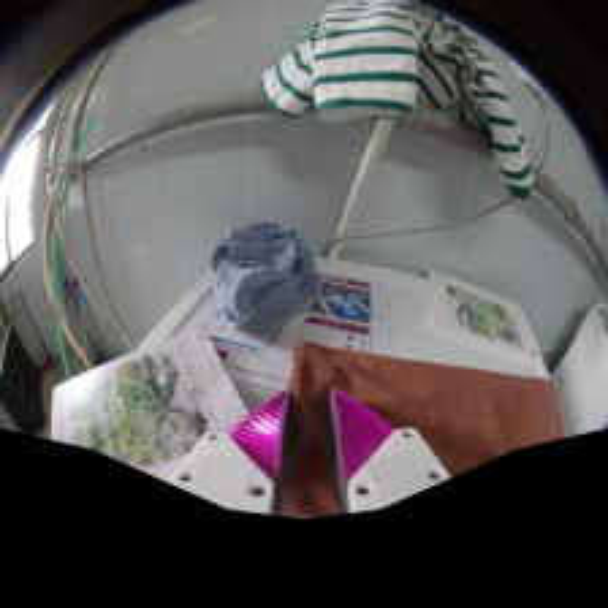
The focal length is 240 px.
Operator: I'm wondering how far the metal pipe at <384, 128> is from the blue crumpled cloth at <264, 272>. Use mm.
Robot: 223
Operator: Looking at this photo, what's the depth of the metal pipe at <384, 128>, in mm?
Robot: 200
